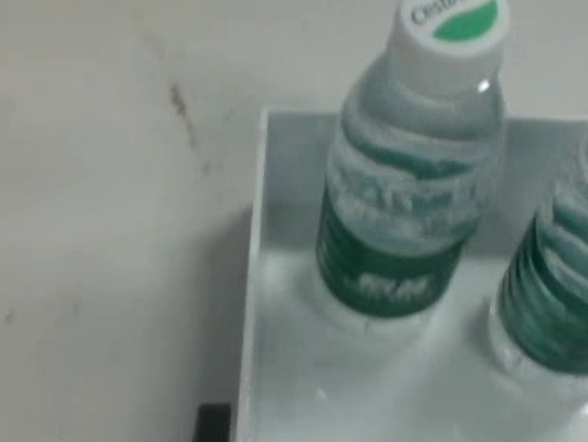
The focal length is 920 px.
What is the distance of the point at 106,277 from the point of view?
1.449 feet

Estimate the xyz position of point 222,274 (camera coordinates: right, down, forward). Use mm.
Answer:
(-35, 26, 442)

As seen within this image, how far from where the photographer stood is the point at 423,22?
0.28 meters

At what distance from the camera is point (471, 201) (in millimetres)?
327

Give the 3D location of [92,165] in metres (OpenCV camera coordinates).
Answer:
(-0.103, -0.028, 0.472)

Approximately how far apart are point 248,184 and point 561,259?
0.19m

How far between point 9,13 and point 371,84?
286 millimetres

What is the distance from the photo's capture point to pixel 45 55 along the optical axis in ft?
1.66

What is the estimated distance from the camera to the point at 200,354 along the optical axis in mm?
422

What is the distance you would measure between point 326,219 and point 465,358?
10.5cm

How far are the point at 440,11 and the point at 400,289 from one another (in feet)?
0.41

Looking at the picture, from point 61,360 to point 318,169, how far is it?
14.7cm

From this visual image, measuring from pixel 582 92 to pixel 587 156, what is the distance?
8.15 inches

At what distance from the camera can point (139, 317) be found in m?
0.43

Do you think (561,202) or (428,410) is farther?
(428,410)

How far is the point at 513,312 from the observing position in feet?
1.23

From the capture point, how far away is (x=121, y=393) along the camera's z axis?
413mm

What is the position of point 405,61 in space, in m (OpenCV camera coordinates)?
(0.034, -0.049, 0.288)

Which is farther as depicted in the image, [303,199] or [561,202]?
[303,199]

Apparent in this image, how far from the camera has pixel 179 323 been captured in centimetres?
43.0

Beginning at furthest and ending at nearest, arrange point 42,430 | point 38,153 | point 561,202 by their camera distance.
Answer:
1. point 38,153
2. point 42,430
3. point 561,202

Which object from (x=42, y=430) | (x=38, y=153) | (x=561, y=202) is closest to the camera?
(x=561, y=202)

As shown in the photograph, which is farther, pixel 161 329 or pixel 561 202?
pixel 161 329
